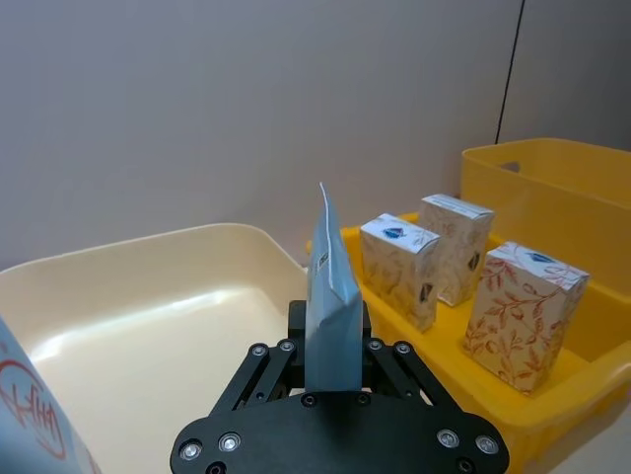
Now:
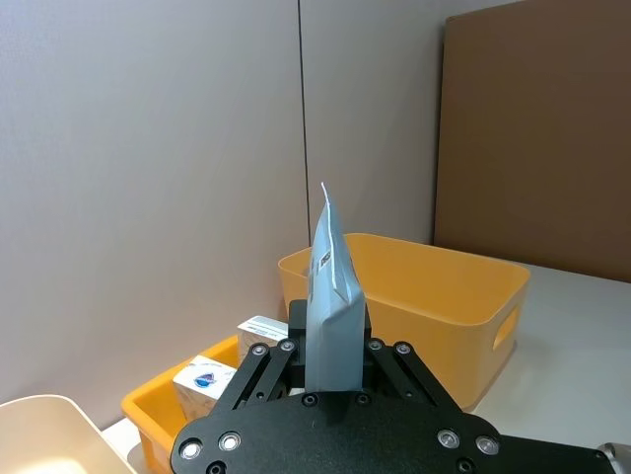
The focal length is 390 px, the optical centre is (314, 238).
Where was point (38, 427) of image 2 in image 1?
[234, 251]
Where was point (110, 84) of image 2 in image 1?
out of view
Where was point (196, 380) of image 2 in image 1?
[385, 231]
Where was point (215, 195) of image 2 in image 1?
[413, 61]
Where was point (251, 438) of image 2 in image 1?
on the gripper
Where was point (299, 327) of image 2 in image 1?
on the gripper
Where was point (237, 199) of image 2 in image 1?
[433, 72]
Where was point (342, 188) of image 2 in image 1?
[549, 82]
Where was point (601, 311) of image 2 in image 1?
out of view
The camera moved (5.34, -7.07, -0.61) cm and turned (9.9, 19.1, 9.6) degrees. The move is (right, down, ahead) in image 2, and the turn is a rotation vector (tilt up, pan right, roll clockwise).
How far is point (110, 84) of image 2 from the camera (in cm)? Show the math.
Match in image 1: out of view, so can't triangulate
Depth ≈ 36.7 cm
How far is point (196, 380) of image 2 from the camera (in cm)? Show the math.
Match in image 1: (385, 231)
Lens distortion: small
Without the rotation = (385, 231) rotated by (-9.9, -19.1, -9.6) degrees = (258, 298)
Shift in y = 298 − 380 = -82 px
Pixels from centre = 298 − 238 = 60 px
Depth = (focal length × move down − pixels from centre × move ahead) / shift = (390 × (-7.07) − 60 × (-0.61)) / (-82) = (-2757.3 − (-36.6)) / (-82) = -2720.7 / (-82) = 33.2 cm
